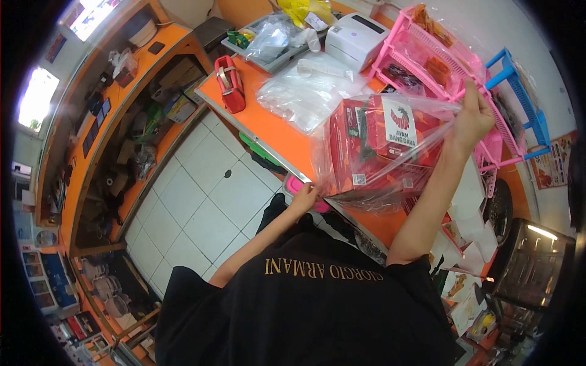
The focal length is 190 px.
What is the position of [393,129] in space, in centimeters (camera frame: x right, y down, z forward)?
(15.0, -8.6, 25.6)

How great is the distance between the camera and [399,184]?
31.3cm

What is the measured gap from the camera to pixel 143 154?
1.16 metres

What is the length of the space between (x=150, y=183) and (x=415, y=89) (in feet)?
6.73

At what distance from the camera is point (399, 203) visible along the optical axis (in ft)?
1.75

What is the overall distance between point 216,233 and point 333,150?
1330 millimetres

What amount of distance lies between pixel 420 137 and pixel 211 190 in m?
1.50

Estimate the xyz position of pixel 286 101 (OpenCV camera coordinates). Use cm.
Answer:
(-3.2, -24.7, 52.4)

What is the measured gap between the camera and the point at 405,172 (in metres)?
0.31

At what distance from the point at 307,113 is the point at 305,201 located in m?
0.28

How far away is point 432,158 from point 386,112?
0.378ft

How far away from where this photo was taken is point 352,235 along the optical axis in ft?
4.20

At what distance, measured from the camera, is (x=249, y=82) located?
58.2cm

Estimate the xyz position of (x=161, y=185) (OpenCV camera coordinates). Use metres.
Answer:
(-1.276, 0.009, 1.430)

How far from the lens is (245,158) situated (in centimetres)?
148.1

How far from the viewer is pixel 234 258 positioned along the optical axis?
1.249 feet

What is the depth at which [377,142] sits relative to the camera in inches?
9.94

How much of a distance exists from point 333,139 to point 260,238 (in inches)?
10.20
